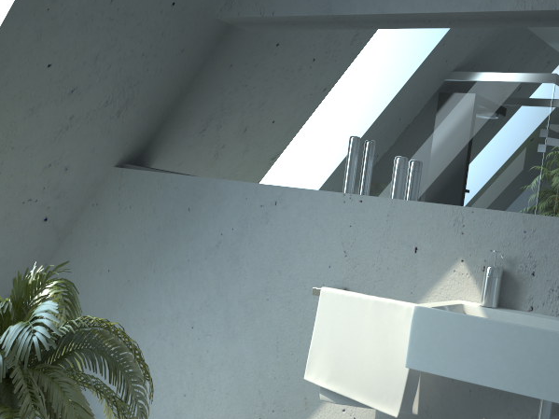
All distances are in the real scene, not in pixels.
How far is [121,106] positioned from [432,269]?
1560 millimetres

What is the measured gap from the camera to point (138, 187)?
3837mm

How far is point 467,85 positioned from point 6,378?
1.93m

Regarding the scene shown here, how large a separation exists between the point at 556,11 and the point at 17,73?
6.42 feet

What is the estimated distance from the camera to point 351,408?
3.16 m

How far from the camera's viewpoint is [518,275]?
283 cm

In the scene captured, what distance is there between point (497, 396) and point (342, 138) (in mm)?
1195

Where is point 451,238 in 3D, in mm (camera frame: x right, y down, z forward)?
(618, 105, 2978)

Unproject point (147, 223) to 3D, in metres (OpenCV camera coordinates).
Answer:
(-0.60, 0.07, 3.79)

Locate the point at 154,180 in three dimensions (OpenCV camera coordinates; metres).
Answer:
(-0.57, -0.13, 3.78)

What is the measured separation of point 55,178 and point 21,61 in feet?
2.37

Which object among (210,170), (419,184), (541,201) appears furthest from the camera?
(210,170)

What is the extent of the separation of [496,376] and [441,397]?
545 mm

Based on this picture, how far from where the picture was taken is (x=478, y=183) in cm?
306

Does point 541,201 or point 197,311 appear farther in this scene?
point 197,311

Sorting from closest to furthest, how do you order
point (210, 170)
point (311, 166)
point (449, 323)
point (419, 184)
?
point (449, 323) < point (419, 184) < point (311, 166) < point (210, 170)

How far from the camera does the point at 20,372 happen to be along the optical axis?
2451mm

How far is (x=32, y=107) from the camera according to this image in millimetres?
3336

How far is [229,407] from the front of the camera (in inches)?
137

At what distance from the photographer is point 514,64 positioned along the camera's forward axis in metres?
3.01

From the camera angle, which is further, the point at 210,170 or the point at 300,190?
the point at 210,170

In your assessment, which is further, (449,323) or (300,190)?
(300,190)

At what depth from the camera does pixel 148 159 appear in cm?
397
